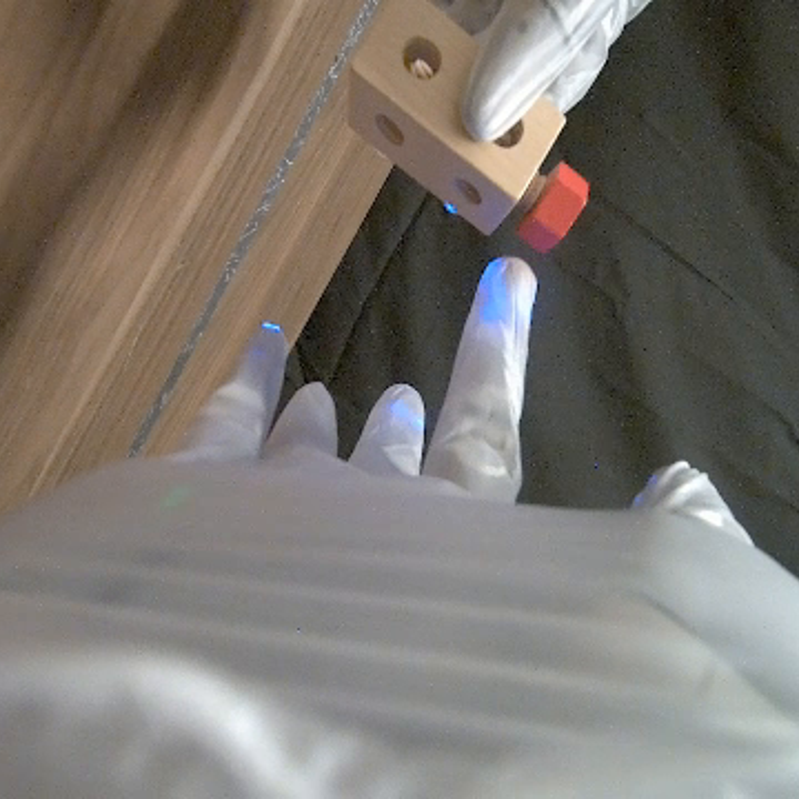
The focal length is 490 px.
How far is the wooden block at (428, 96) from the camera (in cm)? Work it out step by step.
Physical span ≈ 6.4 cm
Opposite edges: (362, 44), (534, 178)
Span in pixels = sqrt((534 - 362)^2 + (178 - 44)^2) = 218 px
Depth = focal length * physical span / span in pixels = 490 * 6.4 / 218 = 14.4 cm
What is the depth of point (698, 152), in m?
0.62
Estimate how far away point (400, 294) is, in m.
0.63
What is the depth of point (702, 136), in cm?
62.3
